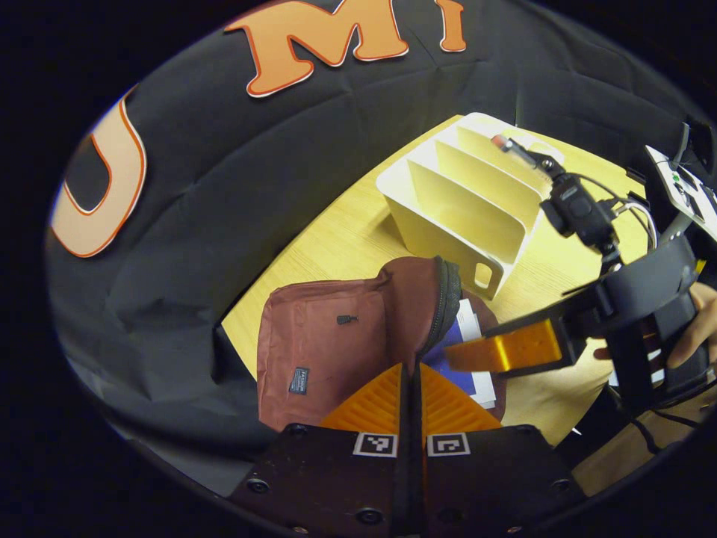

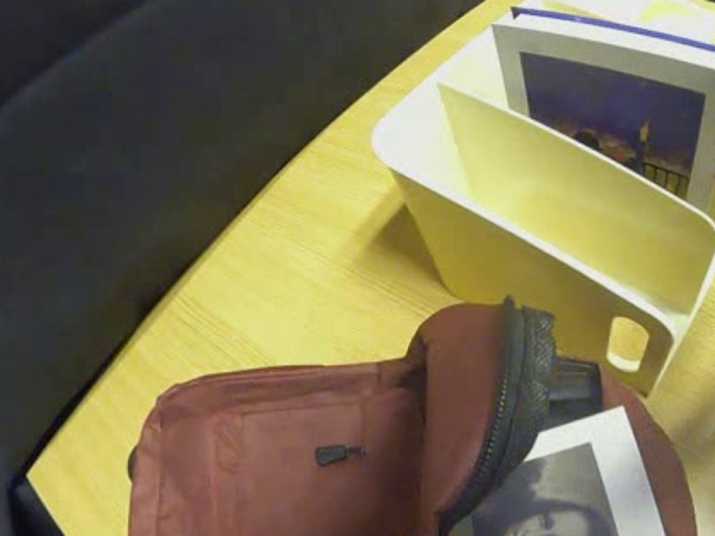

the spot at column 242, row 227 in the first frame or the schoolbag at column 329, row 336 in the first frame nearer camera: The schoolbag at column 329, row 336 in the first frame
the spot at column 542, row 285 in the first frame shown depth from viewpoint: 0.347m
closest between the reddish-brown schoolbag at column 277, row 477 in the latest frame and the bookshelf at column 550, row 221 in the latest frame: The reddish-brown schoolbag
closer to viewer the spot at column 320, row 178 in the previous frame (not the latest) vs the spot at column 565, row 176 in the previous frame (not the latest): The spot at column 565, row 176 in the previous frame (not the latest)
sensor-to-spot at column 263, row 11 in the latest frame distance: 0.450m
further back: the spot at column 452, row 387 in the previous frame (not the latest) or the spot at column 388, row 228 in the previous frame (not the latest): The spot at column 388, row 228 in the previous frame (not the latest)
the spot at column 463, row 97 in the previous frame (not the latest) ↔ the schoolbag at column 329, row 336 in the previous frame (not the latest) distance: 0.942m
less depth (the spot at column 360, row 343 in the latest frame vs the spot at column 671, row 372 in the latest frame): The spot at column 671, row 372 in the latest frame
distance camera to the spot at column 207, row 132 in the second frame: 0.495m
